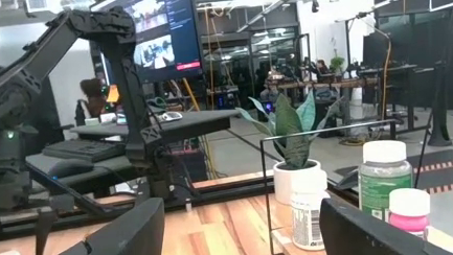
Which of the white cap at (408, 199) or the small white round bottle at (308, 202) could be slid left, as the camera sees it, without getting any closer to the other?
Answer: the small white round bottle
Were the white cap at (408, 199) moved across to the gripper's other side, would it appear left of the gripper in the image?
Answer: yes
